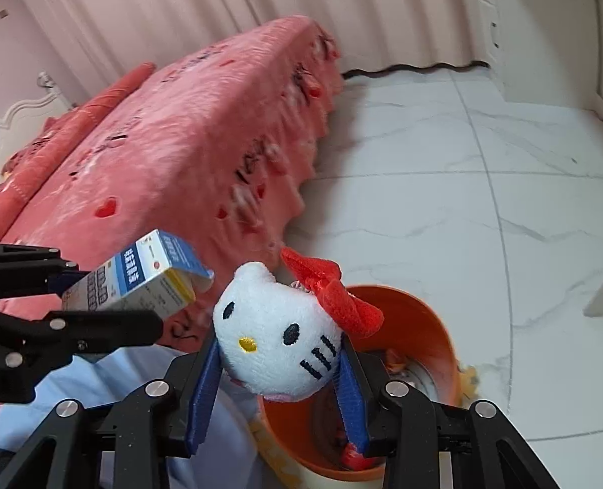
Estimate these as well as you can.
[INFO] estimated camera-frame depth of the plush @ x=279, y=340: 0.10 m
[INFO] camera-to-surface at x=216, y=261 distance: 0.59 m
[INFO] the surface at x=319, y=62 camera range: 1.10 m
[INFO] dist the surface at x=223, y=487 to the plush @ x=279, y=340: 0.35 m
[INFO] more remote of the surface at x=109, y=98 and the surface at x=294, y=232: the surface at x=109, y=98
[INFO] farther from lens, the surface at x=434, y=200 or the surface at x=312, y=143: the surface at x=312, y=143
